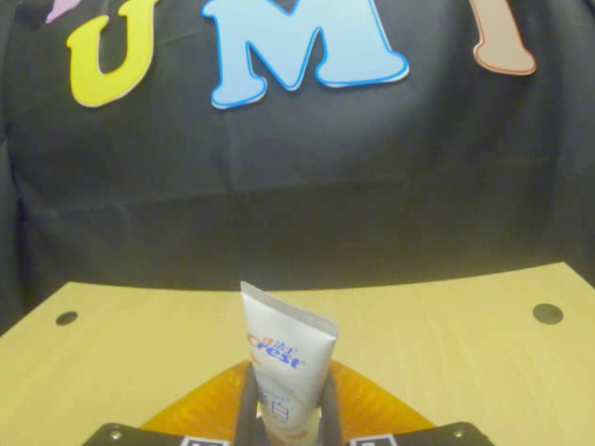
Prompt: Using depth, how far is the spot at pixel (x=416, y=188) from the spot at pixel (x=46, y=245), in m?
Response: 1.020 meters.

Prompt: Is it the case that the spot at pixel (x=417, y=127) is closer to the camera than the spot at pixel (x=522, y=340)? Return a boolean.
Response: False

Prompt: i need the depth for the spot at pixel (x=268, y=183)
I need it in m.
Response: 0.537 meters.

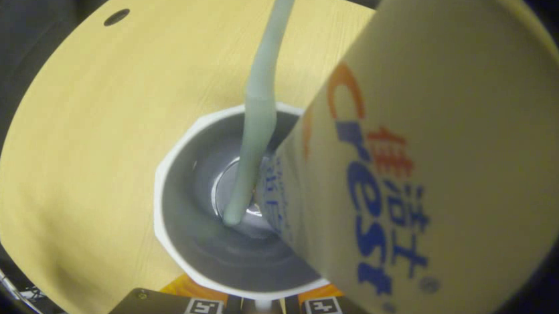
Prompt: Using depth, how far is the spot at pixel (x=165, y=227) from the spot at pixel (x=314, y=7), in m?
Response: 0.329 meters.

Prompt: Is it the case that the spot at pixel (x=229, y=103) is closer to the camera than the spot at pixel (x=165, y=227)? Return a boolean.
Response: False

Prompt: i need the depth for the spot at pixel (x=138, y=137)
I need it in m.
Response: 0.173 meters.

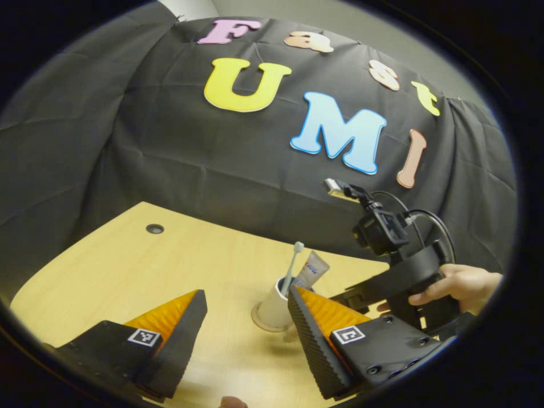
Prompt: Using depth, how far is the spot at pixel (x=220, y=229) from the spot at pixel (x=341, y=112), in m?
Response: 0.777 meters.

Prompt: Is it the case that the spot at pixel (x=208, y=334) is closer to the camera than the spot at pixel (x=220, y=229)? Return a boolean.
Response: True

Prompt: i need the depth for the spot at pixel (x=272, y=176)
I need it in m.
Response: 0.750 meters.

